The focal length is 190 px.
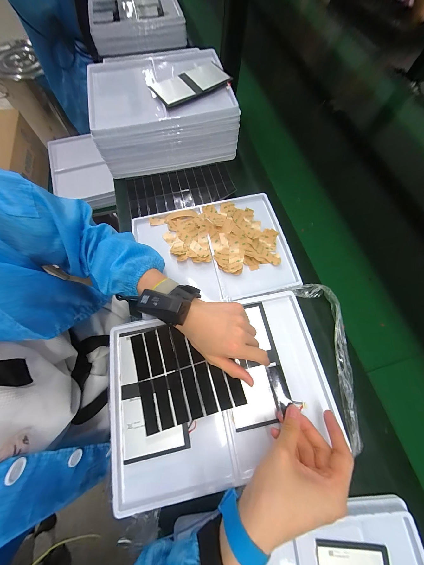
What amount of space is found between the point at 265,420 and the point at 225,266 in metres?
0.264

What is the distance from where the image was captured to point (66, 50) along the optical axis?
833mm

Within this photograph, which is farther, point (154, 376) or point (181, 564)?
point (154, 376)

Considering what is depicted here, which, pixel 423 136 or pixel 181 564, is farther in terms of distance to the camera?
pixel 423 136

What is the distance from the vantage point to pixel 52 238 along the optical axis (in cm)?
26.3

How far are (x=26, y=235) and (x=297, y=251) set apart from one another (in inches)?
19.41

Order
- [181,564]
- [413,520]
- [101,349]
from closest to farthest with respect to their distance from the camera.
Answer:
[181,564], [413,520], [101,349]

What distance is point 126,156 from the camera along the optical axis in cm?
45.8

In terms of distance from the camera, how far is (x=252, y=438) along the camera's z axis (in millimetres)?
275

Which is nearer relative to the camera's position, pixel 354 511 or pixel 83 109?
pixel 354 511

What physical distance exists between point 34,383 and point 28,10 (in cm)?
122.8

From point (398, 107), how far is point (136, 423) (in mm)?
1208

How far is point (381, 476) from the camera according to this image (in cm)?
29.4

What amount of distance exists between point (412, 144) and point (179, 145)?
1.003 m

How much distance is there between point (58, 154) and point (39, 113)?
40.65 inches

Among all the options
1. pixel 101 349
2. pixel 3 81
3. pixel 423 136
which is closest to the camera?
pixel 101 349

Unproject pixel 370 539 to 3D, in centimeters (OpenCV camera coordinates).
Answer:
(21.4, 34.7, 26.1)

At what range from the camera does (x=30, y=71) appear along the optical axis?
1.234m

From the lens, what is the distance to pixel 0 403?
180 mm

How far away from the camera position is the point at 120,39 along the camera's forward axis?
28.58 inches

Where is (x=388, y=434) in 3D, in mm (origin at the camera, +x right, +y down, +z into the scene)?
(284, 244, 310)

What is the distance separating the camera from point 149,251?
1.093 ft

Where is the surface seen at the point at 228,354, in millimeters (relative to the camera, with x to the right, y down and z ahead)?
(21, 95, 254)
